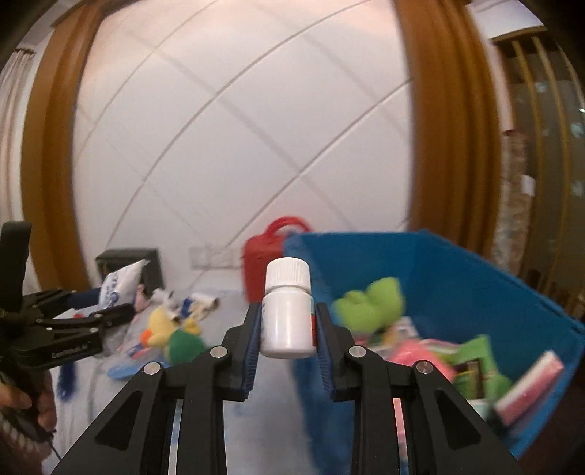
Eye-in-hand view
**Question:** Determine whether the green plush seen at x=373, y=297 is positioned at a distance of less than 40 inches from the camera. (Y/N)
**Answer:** Y.

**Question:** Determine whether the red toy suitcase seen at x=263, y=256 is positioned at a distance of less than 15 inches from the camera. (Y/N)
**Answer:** N.

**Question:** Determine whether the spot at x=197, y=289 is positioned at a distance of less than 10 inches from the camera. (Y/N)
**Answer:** N.

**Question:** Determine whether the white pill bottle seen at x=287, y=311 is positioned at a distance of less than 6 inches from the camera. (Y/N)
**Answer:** Y.

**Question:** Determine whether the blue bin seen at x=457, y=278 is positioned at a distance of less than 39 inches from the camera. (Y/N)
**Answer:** Y.

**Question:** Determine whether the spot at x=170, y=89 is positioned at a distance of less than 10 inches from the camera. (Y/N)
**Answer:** N.

